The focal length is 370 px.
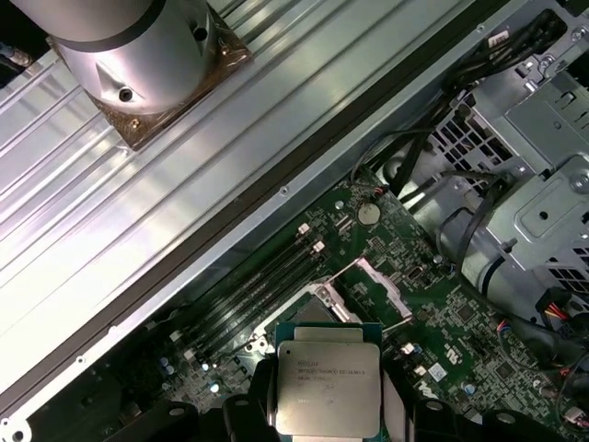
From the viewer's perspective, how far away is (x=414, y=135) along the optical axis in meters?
0.352

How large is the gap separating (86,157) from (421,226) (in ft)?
1.130

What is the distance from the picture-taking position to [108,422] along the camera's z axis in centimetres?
26.9

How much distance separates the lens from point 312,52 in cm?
37.7

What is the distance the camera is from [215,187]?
0.368 m

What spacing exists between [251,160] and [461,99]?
19.6cm

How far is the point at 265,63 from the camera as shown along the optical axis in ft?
1.242

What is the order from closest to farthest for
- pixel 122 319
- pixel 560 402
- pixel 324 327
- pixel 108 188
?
pixel 324 327 → pixel 122 319 → pixel 560 402 → pixel 108 188

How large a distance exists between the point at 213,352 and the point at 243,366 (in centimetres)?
3.1

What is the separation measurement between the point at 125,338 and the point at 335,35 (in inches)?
13.57

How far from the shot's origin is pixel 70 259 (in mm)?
369

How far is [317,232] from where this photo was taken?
0.337 meters

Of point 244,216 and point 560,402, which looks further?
point 560,402

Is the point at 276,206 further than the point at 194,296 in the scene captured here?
No

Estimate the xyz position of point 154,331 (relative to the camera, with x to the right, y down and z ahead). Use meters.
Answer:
(-0.121, 0.091, 0.317)

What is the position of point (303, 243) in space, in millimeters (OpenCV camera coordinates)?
(10, 14, 333)

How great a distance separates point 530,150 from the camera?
0.254 meters

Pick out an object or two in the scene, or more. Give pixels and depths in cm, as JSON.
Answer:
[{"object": "cpu", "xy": [327, 388], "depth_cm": 14.5}]
